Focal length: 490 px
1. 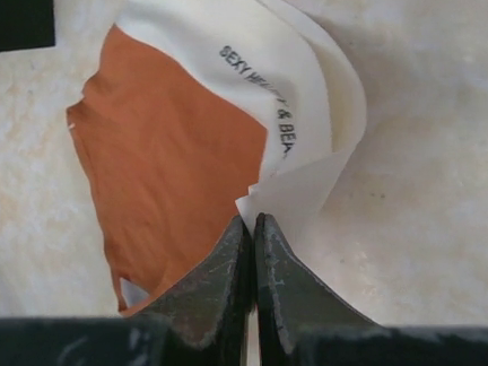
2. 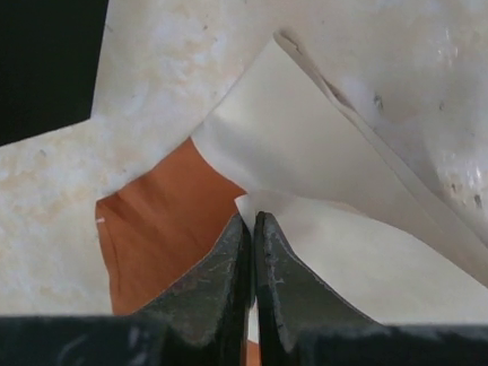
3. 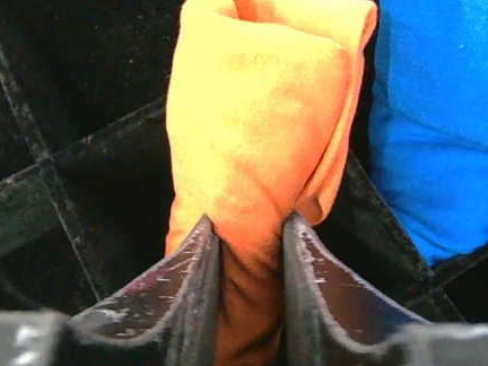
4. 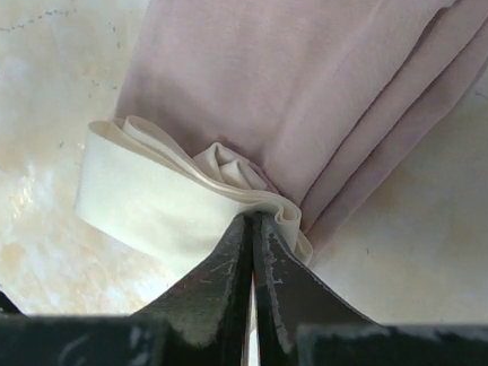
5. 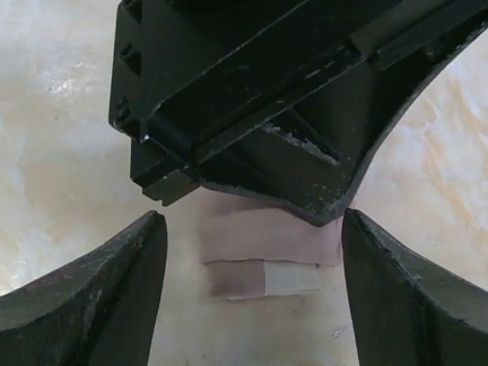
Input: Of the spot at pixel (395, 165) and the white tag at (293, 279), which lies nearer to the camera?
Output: the white tag at (293, 279)
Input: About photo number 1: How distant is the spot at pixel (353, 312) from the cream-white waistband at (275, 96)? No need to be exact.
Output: 19 centimetres
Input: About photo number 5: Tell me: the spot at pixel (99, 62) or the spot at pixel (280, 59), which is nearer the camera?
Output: the spot at pixel (280, 59)
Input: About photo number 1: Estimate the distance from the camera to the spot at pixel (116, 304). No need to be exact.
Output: 45 centimetres
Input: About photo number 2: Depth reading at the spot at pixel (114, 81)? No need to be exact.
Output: 28 centimetres
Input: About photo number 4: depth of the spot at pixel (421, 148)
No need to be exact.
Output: 12 centimetres
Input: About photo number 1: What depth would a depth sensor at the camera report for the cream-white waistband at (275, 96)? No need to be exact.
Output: 26 centimetres
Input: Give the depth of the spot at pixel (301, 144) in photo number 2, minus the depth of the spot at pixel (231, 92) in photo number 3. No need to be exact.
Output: 11 centimetres
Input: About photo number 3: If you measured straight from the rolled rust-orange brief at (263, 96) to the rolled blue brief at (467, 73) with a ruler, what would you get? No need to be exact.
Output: 5 centimetres
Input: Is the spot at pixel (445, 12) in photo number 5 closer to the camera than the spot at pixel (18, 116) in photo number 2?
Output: yep
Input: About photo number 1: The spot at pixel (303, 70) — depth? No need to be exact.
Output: 25 centimetres
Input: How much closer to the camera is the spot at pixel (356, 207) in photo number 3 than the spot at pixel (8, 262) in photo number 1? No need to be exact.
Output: 42 centimetres
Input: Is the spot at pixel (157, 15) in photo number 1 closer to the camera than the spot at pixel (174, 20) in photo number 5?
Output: nope
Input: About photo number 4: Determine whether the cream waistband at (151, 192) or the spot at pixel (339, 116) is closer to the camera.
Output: the spot at pixel (339, 116)
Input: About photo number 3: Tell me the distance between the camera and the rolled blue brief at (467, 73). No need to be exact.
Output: 11 centimetres
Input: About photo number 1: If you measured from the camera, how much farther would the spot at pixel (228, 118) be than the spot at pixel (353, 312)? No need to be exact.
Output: 22 centimetres
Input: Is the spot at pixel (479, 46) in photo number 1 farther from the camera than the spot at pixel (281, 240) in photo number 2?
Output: yep
